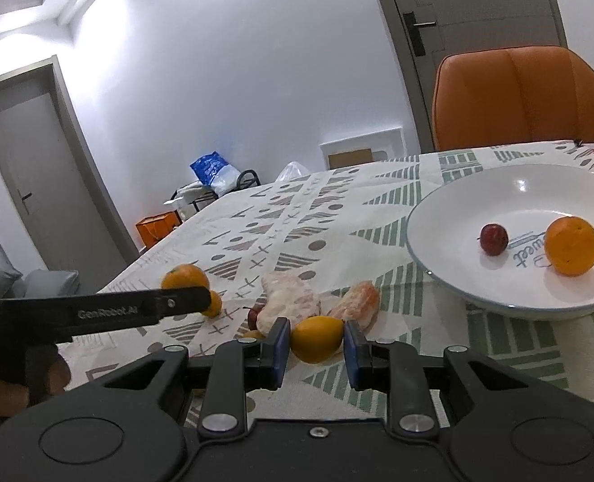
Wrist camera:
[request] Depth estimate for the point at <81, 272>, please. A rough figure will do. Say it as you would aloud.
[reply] Eight feet
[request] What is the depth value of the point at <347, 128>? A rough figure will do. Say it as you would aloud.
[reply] Six feet
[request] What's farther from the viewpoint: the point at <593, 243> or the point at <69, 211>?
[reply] The point at <69, 211>
